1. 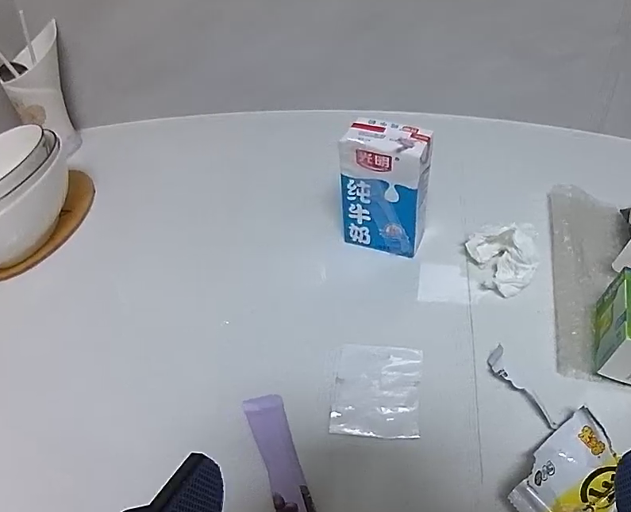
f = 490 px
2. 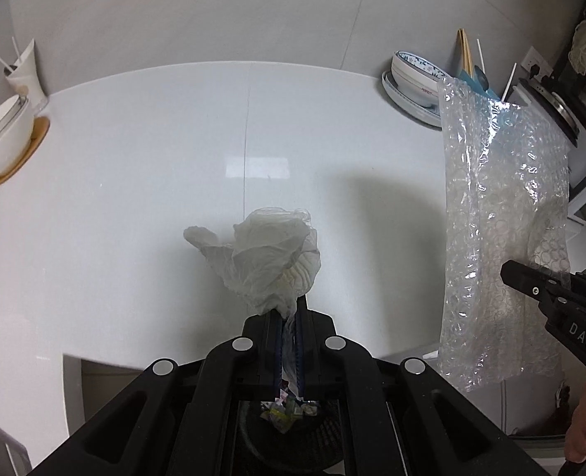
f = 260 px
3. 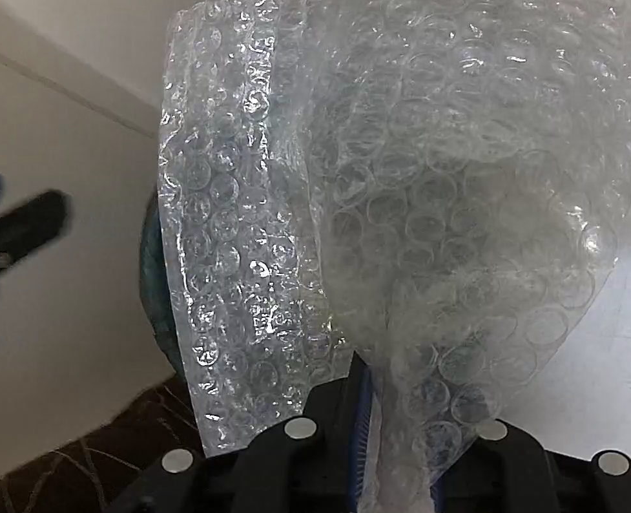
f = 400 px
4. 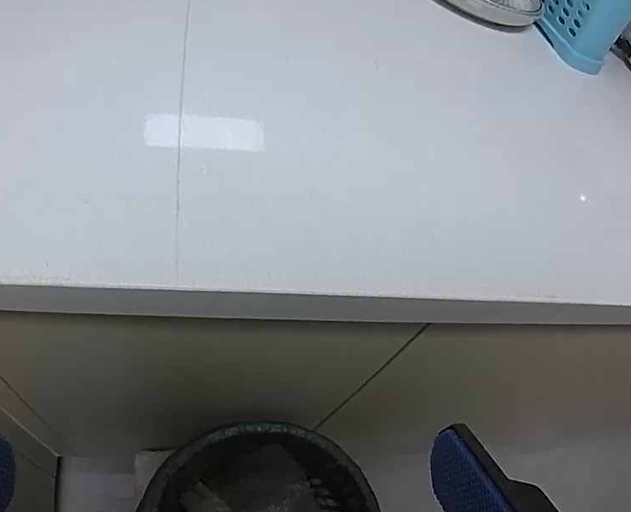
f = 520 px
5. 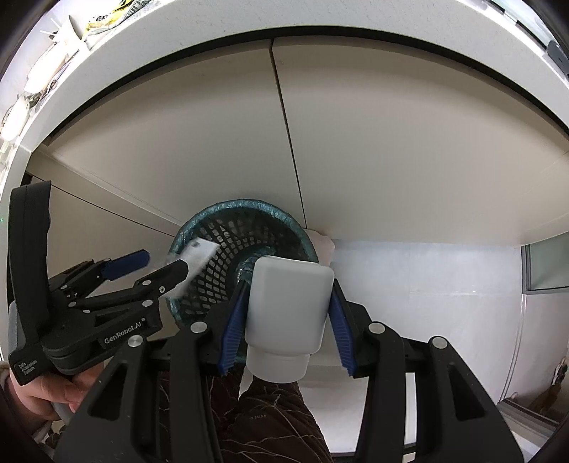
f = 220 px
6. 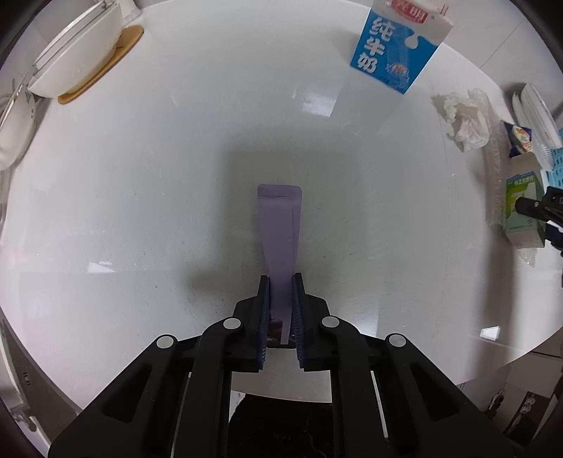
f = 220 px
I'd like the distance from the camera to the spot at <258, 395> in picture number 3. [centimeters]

14

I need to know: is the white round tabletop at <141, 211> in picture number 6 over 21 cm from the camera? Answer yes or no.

no

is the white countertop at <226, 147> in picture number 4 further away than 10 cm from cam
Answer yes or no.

yes

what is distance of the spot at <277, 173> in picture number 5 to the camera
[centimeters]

30

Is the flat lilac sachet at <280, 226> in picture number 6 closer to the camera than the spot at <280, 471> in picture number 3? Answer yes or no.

no

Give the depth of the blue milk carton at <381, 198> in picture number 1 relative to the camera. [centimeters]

38

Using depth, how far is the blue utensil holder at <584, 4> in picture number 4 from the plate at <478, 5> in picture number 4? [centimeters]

15

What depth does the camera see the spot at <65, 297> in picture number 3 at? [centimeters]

47

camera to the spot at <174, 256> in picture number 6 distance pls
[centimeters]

14

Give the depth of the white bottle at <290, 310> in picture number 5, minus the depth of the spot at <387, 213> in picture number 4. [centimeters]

-27

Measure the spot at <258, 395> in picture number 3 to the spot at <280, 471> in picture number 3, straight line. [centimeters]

8

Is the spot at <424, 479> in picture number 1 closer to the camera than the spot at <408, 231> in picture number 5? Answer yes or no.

yes

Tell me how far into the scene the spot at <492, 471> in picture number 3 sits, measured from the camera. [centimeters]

6

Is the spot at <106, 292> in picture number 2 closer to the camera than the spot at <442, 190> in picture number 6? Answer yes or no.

no

